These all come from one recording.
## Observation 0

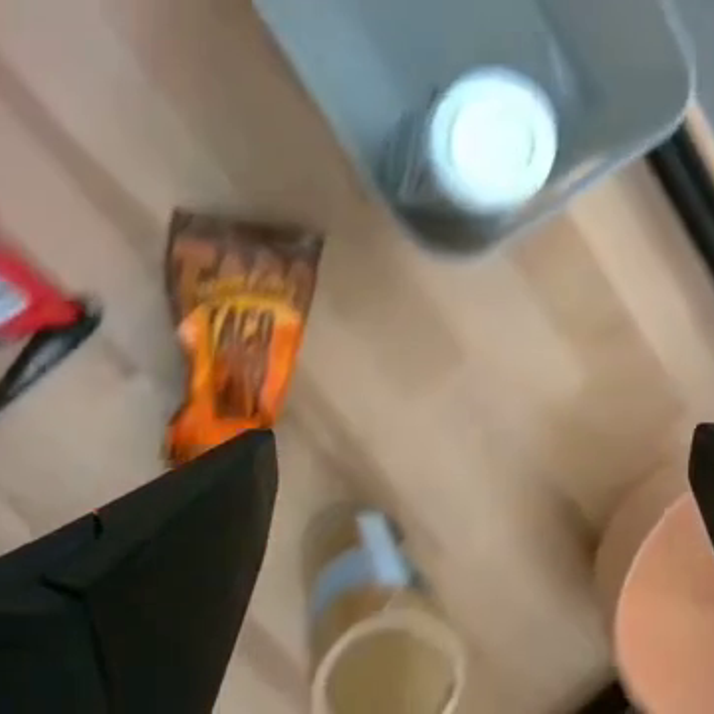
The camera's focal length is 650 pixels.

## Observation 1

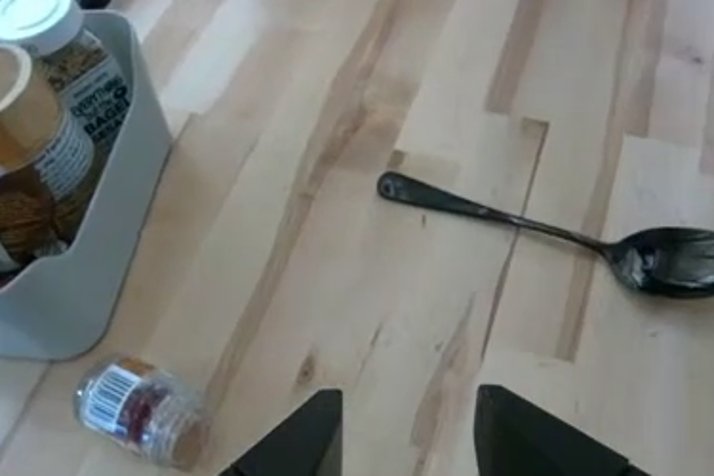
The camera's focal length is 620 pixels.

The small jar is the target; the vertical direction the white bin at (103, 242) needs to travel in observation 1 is down.
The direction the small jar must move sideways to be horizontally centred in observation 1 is right.
